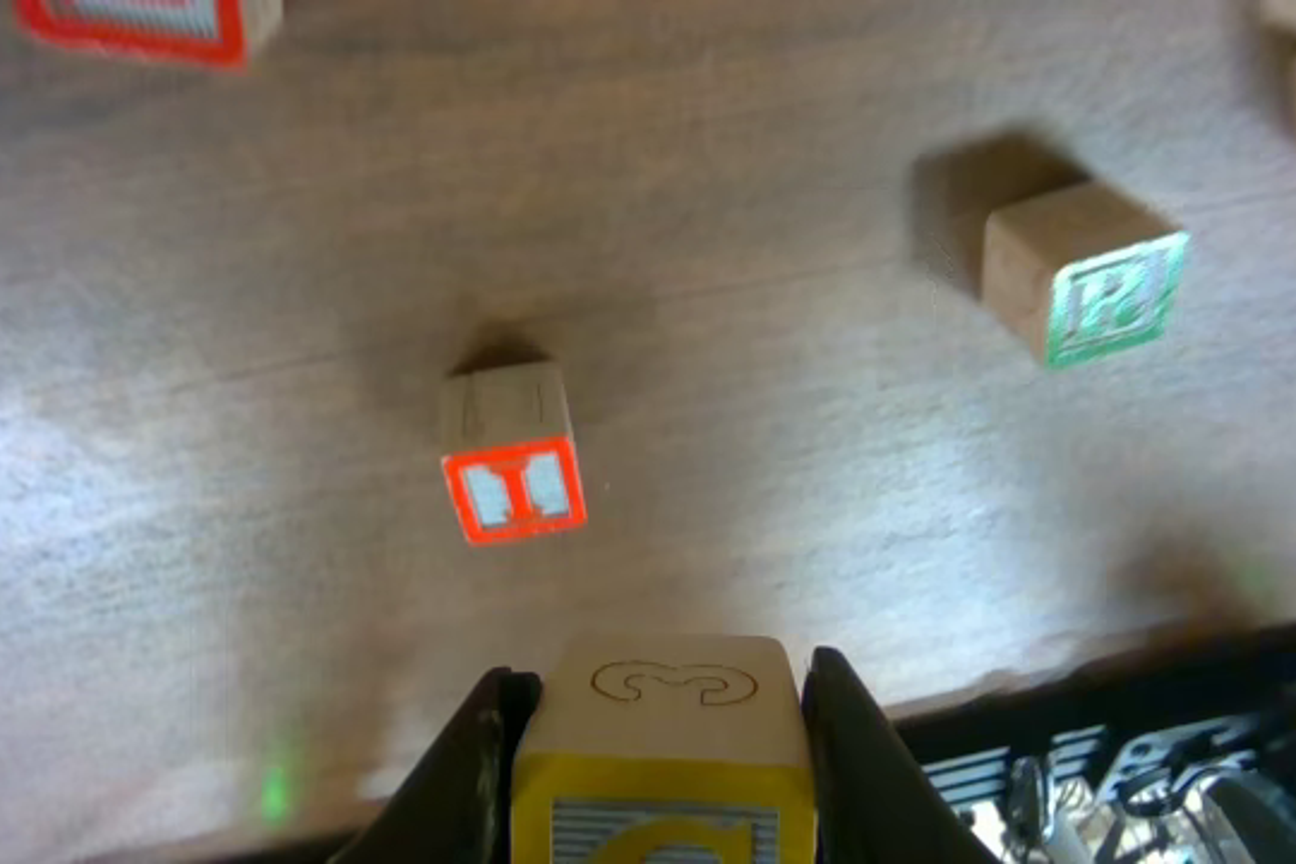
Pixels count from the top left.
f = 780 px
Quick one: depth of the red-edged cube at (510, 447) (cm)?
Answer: 18
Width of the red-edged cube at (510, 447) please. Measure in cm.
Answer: 3
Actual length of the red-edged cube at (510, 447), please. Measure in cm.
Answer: 4
